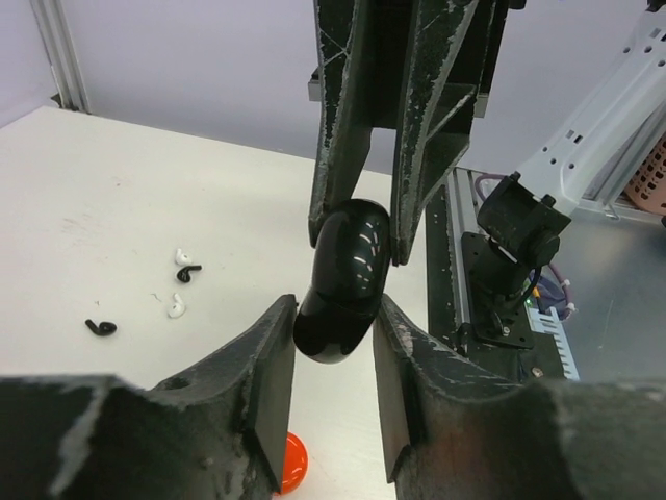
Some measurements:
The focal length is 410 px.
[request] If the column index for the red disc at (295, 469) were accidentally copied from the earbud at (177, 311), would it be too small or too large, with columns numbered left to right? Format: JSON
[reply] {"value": "too small"}
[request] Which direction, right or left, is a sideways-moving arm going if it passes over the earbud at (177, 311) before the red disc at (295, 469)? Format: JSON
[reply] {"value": "right"}
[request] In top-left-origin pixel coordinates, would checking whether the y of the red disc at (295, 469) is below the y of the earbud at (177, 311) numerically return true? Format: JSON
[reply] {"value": "no"}
